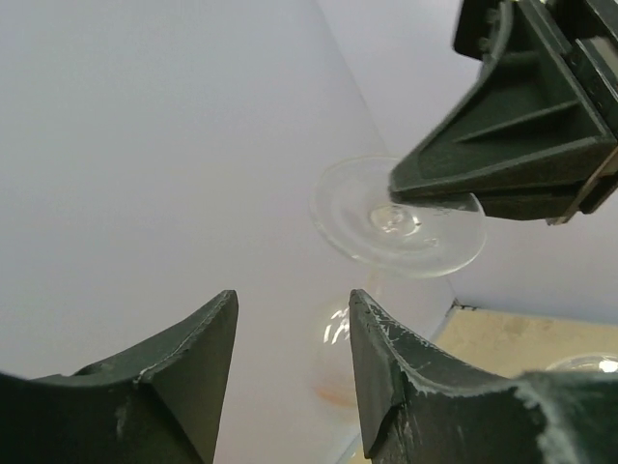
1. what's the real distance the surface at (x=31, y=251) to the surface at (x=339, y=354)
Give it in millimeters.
520 mm.
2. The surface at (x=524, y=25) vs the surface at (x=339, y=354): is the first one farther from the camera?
No.
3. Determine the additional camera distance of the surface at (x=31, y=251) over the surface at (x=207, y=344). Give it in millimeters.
354 mm.
